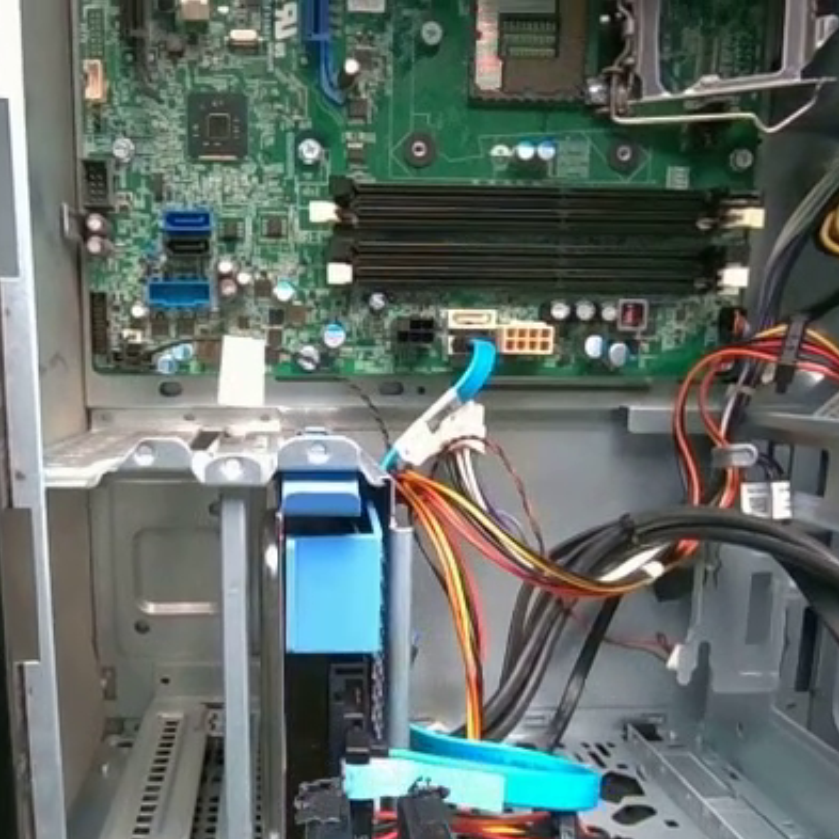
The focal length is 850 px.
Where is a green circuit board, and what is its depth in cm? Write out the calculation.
Location: (210, 92)
Endpoints: (84, 188), (752, 188)
Span in pixels = 752 - 84 = 668 px
Actual span ~ 24.4 cm
Depth = focal length * actual span / span in pixels = 850 * 24.4 / 668 = 31.0 cm
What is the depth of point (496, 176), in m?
0.307
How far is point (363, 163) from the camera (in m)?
0.305
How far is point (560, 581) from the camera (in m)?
0.274
